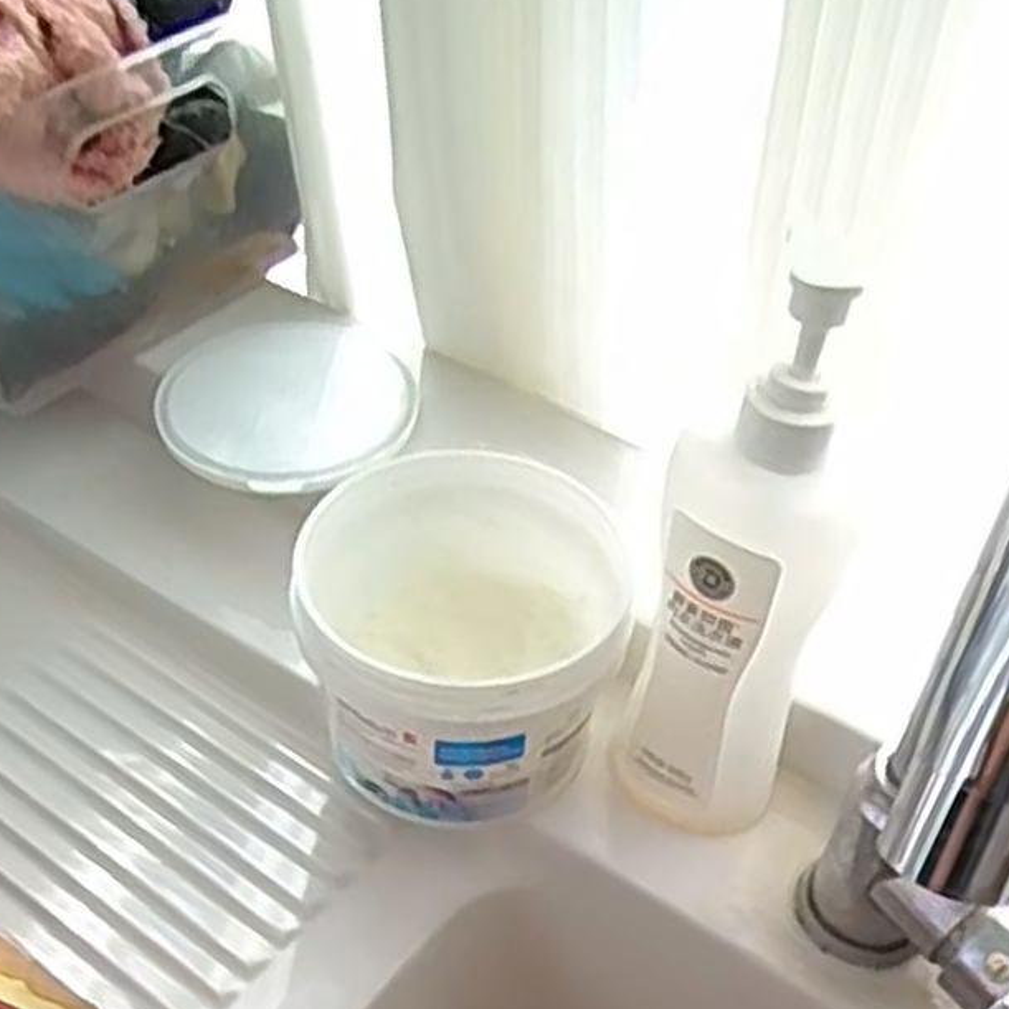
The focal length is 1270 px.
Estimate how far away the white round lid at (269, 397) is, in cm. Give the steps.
Opposite edges: (153, 413), (418, 402)
Real span ≈ 12.8 cm
Span in pixels = √((418 - 153)² + (413 - 402)²) = 265 px
Distance = focal length × real span / span in pixels = 1270 × 12.8 / 265 = 61.3 cm
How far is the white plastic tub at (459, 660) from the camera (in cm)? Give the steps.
Opposite edges: (455, 449), (455, 826)
Real span ≈ 14.7 cm
Span in pixels = 826 - 449 = 377 px
Distance = focal length × real span / span in pixels = 1270 × 14.7 / 377 = 49.5 cm
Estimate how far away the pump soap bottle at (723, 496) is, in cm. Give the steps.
Opposite edges: (815, 232), (704, 835)
Real span ≈ 20.3 cm
Span in pixels = √((815 - 704)² + (835 - 232)²) = 613 px
Distance = focal length × real span / span in pixels = 1270 × 20.3 / 613 = 42.1 cm
